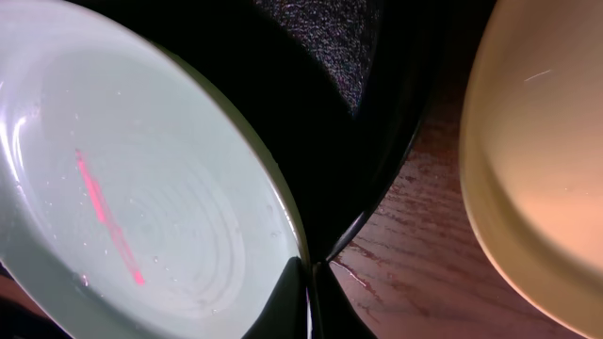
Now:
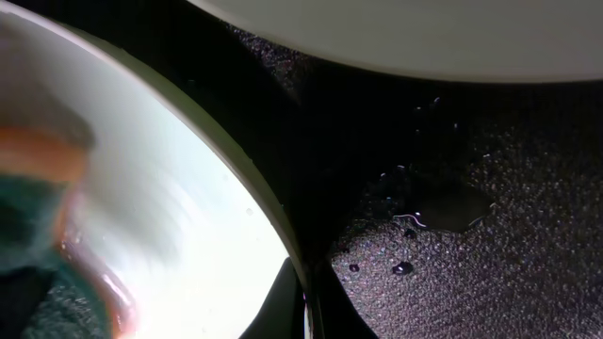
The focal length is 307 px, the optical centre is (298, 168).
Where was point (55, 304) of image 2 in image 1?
out of view
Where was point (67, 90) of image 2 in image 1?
out of view
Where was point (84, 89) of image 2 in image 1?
out of view
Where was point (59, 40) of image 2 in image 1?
out of view
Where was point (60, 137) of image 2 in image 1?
out of view
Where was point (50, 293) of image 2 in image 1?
out of view
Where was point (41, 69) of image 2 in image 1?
out of view
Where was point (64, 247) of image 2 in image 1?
out of view
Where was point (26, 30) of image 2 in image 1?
out of view
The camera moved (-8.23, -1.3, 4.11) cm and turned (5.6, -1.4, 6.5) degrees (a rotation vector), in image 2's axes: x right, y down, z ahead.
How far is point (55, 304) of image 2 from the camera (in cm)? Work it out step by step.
In image 1: out of view, so can't triangulate
Estimated depth ≈ 13.1 cm
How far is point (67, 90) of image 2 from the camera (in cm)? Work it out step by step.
In image 1: out of view, so can't triangulate
Estimated depth ≈ 9.2 cm
